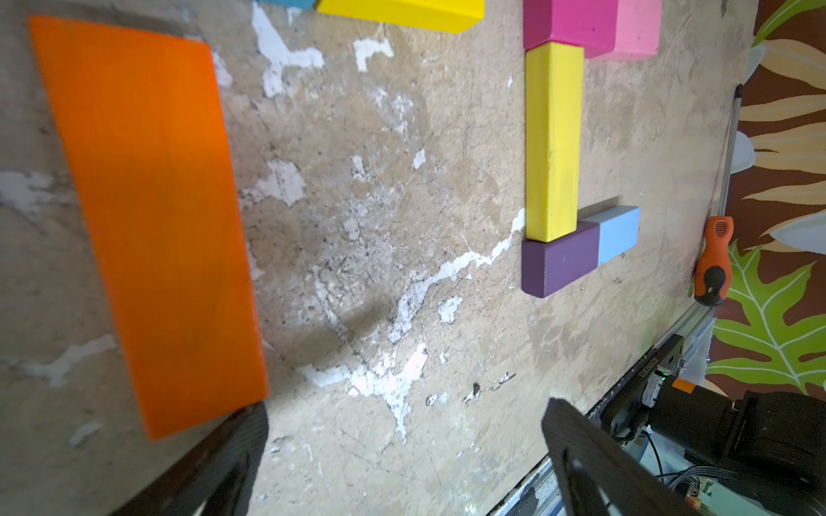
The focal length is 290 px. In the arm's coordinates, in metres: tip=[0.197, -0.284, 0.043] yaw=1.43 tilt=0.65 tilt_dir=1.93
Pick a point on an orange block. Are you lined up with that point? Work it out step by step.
Orange block: at (152, 224)
Where the gripper would land, going straight down: (366, 368)
Offset right in the image ≈ -0.060 m
Offset up in the image ≈ 0.060 m
Image right, in the arm's axes = (cos(yaw), sin(yaw)) = (cos(1.43), sin(1.43)) = (0.140, 0.990)
Image up, in the arm's axes = (-sin(yaw), cos(yaw)) = (-0.990, 0.140)
Move = offset right × image right + offset up × image up = -0.060 × (0.140, 0.990) + 0.060 × (-0.990, 0.140) = (-0.068, -0.051) m
Goal = tip + move = (0.197, -0.284) + (-0.068, -0.051) = (0.129, -0.335) m
Length of the move = √((-0.068)² + (-0.051)²) = 0.085 m
Lined up (within 0.02 m)? 0.085 ≥ 0.02, so no
